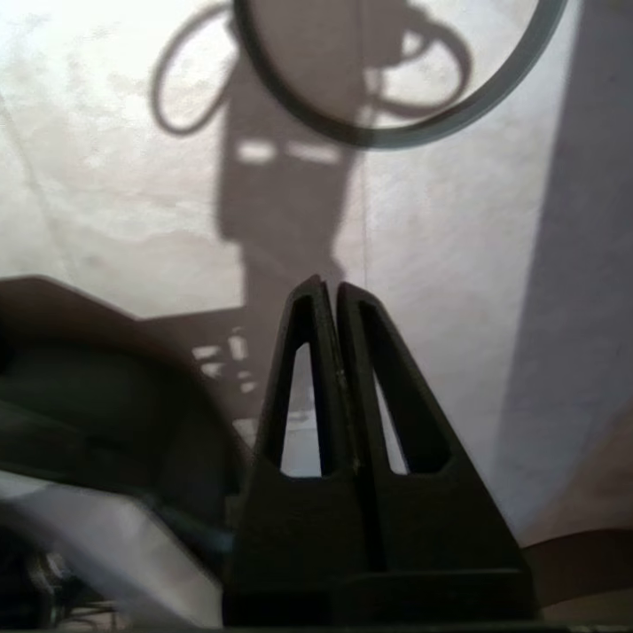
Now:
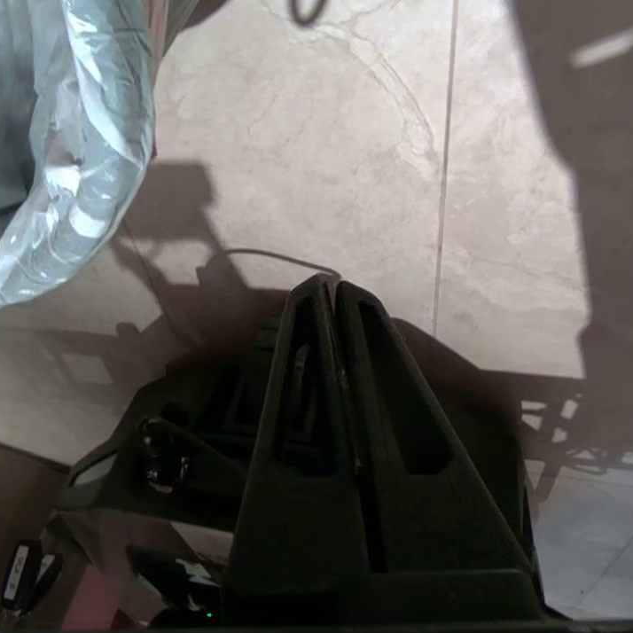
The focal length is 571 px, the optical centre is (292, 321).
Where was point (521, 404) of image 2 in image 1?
[194, 353]
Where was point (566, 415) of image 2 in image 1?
[238, 355]
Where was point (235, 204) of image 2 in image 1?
out of view
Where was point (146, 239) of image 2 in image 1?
out of view
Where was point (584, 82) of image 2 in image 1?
out of view
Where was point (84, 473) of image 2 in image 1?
out of view
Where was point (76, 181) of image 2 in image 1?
out of view
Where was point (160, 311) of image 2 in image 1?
out of view
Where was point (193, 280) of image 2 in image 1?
out of view
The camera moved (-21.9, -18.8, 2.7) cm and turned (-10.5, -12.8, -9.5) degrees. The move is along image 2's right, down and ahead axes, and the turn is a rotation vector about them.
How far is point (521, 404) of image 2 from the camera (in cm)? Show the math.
In image 1: (194, 353)
Lens distortion: small
With the camera's turn undone = (194, 353) rotated by (10.5, 12.8, 9.5) degrees = (327, 242)
Shift in x = 327 - 521 = -194 px
Pixels from centre = 327 - 292 = 35 px
Depth = (focal length * move right - pixels from centre * move ahead) / shift = (571 * (-21.9) - 35 * 2.7) / (-194) = (-12504.9 - 94.5) / (-194) = -12599.4 / (-194) = 64.9 cm
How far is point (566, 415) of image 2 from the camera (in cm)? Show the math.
In image 1: (238, 355)
Lens distortion: small
With the camera's turn undone = (238, 355) rotated by (10.5, 12.8, 9.5) degrees = (370, 251)
Shift in x = 370 - 566 = -196 px
Pixels from centre = 370 - 292 = 78 px
Depth = (focal length * move right - pixels from centre * move ahead) / shift = (571 * (-21.9) - 78 * 2.7) / (-196) = (-12504.9 - 210.6) / (-196) = -12715.5 / (-196) = 64.9 cm
